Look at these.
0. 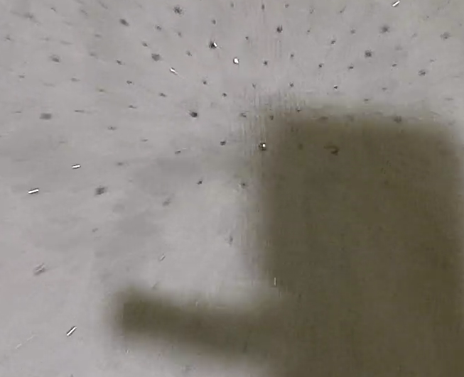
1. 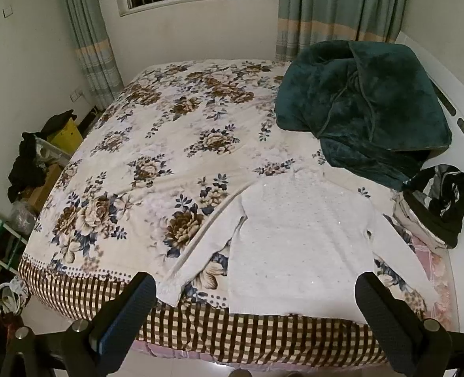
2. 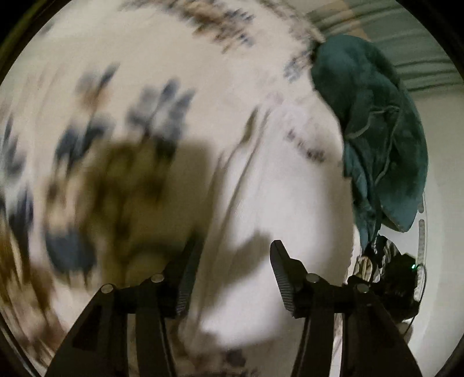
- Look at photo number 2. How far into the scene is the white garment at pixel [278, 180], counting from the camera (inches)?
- Looks like 8.8 inches.
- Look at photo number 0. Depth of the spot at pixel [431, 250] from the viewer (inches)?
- Approximately 7.7 inches.
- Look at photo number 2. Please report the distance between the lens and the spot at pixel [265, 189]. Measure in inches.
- The camera is 8.2 inches from the spot at pixel [265, 189].
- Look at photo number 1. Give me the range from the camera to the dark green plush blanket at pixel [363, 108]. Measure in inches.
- Its depth is about 39.7 inches.
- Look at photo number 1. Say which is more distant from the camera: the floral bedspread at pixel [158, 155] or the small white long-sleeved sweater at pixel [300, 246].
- The floral bedspread sits farther back.
